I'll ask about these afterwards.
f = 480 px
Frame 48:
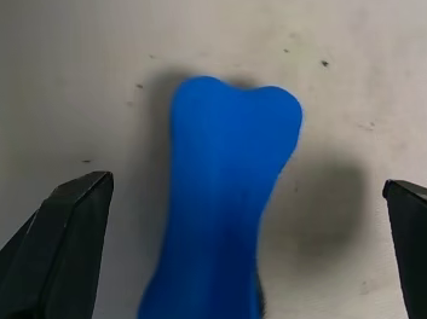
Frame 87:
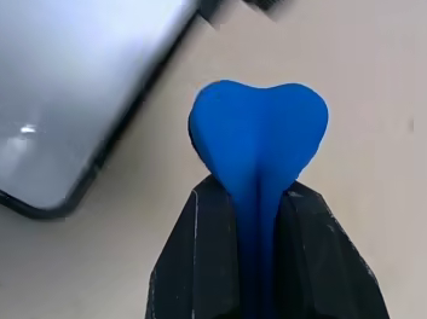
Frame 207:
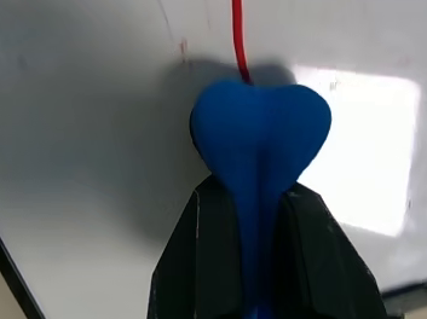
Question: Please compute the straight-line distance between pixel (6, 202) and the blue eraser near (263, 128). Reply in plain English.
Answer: Measured in 3D, the distance from pixel (6, 202) to the blue eraser near (263, 128) is 0.072 meters.

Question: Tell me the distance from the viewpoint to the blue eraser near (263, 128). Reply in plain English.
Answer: Along the camera's viewing axis, the blue eraser near (263, 128) is 0.112 meters out.

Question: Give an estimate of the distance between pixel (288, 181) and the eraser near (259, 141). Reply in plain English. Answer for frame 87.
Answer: Measured point to point, pixel (288, 181) and the eraser near (259, 141) are 0.012 meters apart.

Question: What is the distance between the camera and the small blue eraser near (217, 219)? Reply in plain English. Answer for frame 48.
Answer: The distance between the lens and the small blue eraser near (217, 219) is 0.126 meters.

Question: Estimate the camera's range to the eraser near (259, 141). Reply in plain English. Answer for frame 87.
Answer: The eraser near (259, 141) sits 0.112 meters from the camera.

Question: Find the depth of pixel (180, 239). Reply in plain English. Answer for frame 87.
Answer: The distance between the camera and pixel (180, 239) comes out to 0.096 meters.

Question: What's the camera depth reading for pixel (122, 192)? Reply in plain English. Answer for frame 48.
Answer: The estimated depth of pixel (122, 192) from the camera is 0.135 meters.

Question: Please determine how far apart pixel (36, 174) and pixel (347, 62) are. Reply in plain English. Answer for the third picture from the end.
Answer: The Euclidean distance from pixel (36, 174) to pixel (347, 62) measures 0.094 meters.

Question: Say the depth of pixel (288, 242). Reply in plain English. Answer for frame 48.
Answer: From the lens, pixel (288, 242) is about 0.137 meters away.

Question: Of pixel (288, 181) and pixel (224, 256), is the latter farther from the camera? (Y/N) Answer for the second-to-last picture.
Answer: N

